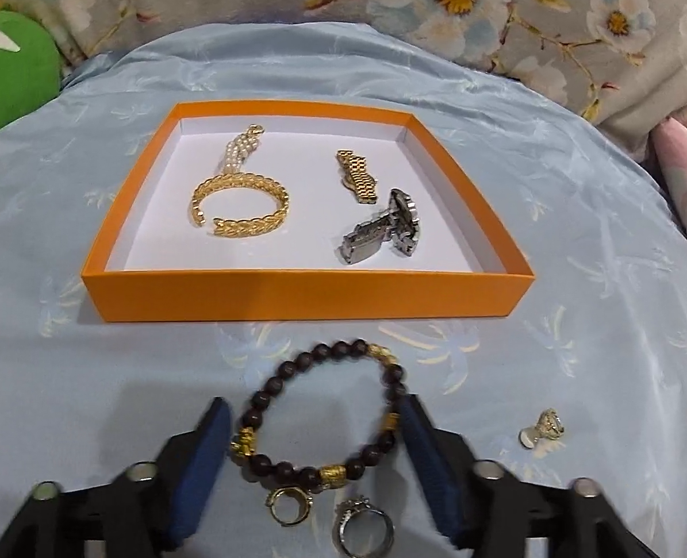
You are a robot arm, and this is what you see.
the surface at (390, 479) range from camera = 11.1 cm.
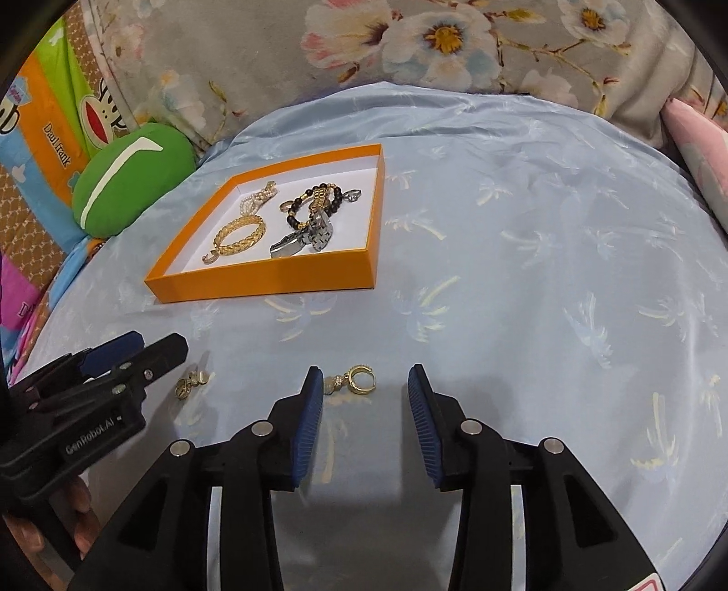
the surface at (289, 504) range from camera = 10.0 cm.
